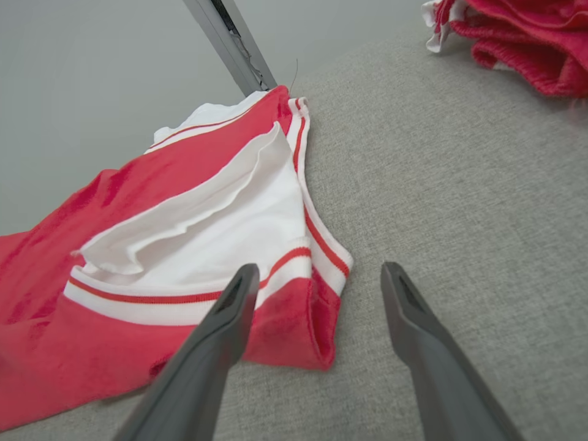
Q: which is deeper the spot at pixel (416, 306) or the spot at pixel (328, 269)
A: spot at pixel (328, 269)
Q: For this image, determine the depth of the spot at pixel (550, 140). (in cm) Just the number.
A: 12.0
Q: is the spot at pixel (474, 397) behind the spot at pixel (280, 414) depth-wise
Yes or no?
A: no
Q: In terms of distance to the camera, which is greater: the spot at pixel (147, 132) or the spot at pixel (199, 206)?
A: spot at pixel (147, 132)
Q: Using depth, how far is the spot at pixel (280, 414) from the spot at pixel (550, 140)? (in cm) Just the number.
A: 15.5
